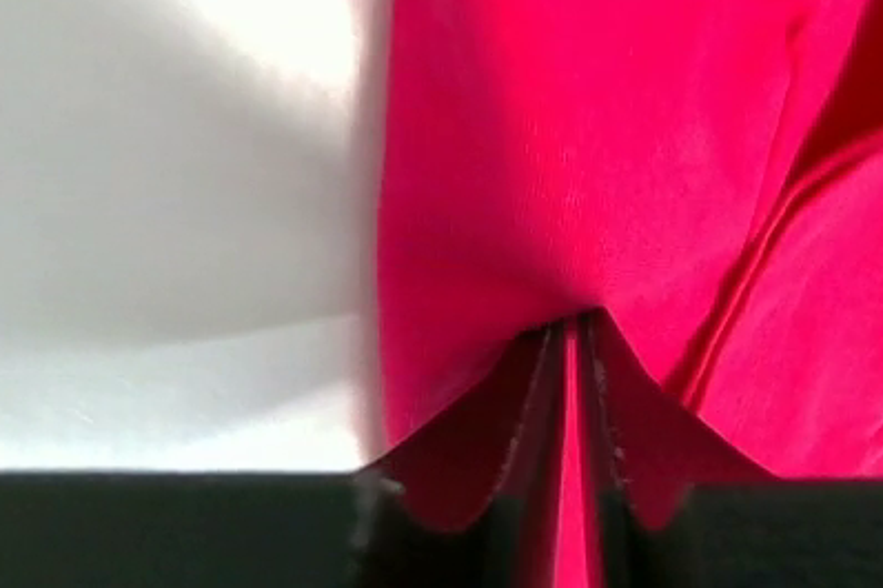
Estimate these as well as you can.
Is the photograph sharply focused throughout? No, the photograph is rather soft, and parts of it are noticeably blurred.
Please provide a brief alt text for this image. Robot gripper touching bright pinkish-red fabric on a white surface
Is the spot at pixel x=753, y=65 found on the right side of the jaws from the camera's view? (Y/N) Y
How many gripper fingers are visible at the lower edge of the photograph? Two gripper fingers are visible.
